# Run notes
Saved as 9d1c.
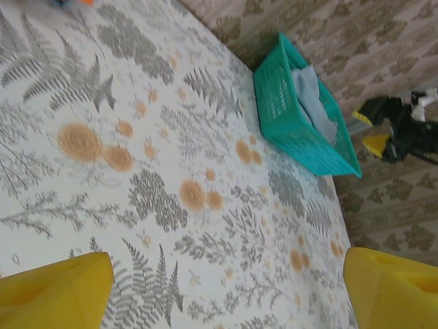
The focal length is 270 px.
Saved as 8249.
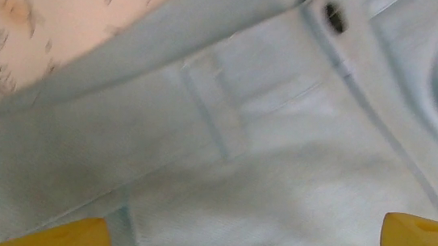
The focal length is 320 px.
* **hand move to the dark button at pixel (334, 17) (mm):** right by 58, up by 42, forward by 133
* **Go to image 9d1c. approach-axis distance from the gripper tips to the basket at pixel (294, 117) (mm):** 411
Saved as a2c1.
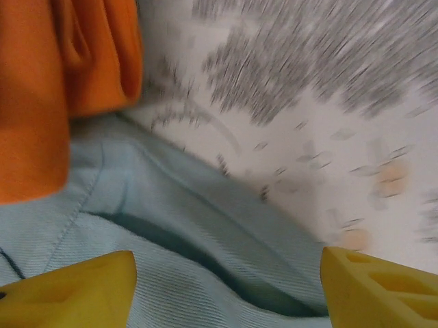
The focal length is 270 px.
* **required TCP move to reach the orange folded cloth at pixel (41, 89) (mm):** left by 60, up by 57, forward by 17
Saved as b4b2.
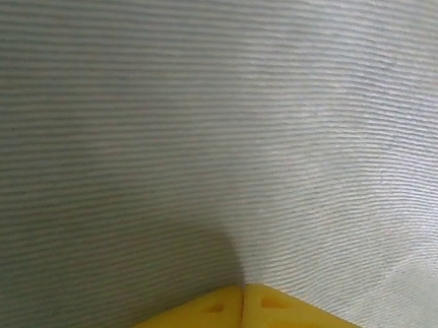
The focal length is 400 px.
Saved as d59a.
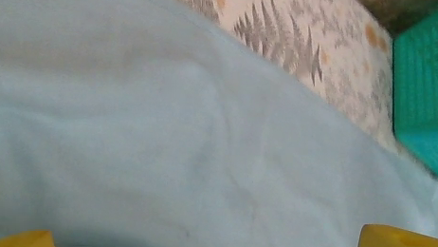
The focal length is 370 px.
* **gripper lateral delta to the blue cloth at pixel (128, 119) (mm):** left by 52
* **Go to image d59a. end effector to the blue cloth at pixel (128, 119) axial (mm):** 167
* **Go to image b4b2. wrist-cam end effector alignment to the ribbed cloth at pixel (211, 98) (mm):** left by 7, up by 47
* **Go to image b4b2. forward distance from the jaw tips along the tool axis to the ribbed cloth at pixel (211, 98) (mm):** 12
